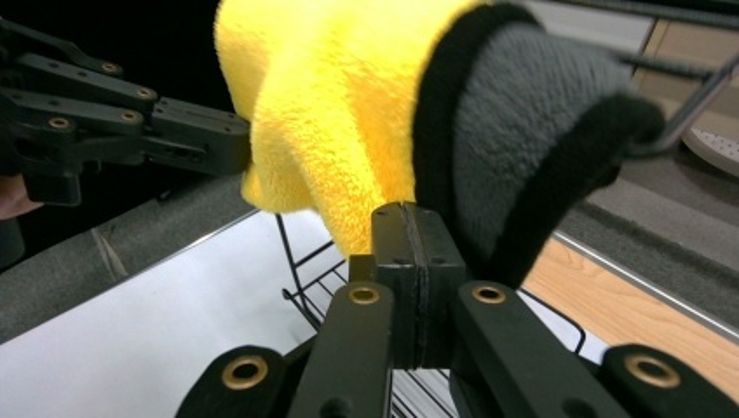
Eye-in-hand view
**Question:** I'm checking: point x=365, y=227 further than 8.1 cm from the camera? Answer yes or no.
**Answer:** yes

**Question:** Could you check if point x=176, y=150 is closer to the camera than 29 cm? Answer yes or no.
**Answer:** yes

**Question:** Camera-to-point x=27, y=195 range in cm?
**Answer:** 16.3

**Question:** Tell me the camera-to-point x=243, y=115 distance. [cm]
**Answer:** 17.6

